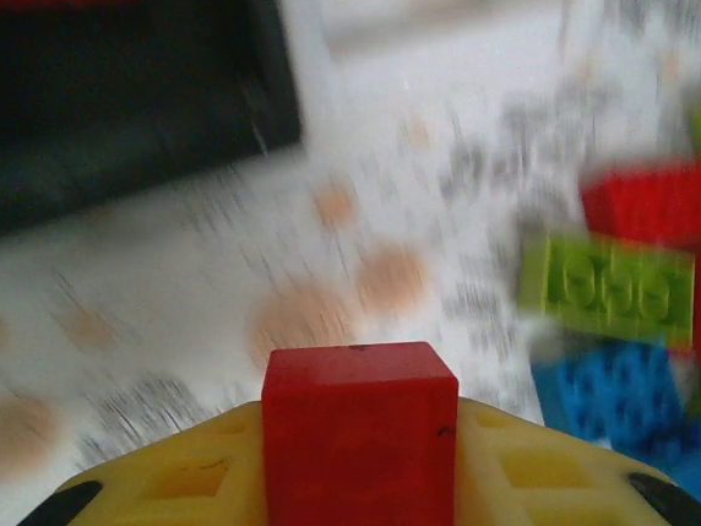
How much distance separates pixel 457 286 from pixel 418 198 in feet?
0.13

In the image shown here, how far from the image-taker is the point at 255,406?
89 millimetres

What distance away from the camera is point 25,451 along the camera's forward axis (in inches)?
6.60

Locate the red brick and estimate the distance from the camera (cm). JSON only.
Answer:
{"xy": [360, 442], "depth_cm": 7.5}

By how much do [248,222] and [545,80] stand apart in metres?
0.15

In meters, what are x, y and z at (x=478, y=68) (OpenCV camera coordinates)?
(0.058, -0.089, 0.214)

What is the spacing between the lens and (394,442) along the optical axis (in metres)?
0.08

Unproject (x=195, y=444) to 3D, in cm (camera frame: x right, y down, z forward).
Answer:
(-2.4, 2.8, 7.5)

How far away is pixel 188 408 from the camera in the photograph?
0.18m

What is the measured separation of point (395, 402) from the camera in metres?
0.07

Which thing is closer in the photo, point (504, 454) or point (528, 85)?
point (504, 454)

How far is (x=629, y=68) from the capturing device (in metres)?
0.23

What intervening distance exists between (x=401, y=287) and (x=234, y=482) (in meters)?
0.14

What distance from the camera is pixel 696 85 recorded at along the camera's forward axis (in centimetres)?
22.9

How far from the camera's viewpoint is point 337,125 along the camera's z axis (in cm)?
20.1

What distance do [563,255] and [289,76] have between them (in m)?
0.12

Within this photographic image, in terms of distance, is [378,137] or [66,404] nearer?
[66,404]
